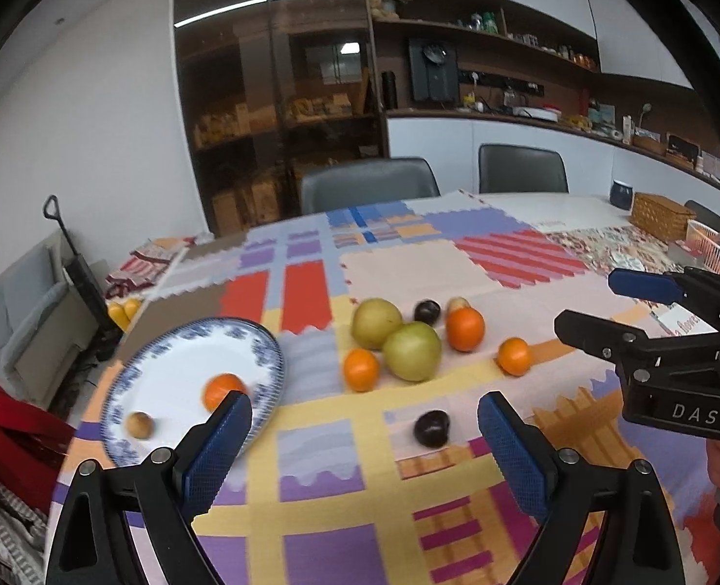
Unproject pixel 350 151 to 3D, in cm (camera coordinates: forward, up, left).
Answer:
(133.1, 68.2, 4.8)

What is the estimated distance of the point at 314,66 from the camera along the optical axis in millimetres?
1106

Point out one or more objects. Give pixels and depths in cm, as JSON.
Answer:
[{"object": "blue-rimmed plate", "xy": [173, 355], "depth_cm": 29.7}, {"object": "small brown fruit", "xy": [139, 424], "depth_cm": 19.2}]

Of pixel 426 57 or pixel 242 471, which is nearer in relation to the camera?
pixel 242 471

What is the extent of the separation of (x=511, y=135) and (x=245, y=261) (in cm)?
130.6

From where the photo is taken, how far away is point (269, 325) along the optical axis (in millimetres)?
338

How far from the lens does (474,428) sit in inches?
7.76

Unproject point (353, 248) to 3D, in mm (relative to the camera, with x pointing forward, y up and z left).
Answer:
(496, 73, 11)

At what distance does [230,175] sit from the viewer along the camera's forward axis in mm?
1235

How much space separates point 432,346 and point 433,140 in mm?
1146

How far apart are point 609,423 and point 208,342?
1.359 ft

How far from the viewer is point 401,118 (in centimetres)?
104.9

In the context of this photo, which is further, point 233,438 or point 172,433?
point 172,433

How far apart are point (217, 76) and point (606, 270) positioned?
5.077 ft

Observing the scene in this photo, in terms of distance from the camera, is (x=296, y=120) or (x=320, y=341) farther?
(x=296, y=120)

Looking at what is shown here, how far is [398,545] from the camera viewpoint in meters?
0.131

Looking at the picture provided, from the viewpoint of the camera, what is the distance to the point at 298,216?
4.320 ft

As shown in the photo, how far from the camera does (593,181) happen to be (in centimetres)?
131.5
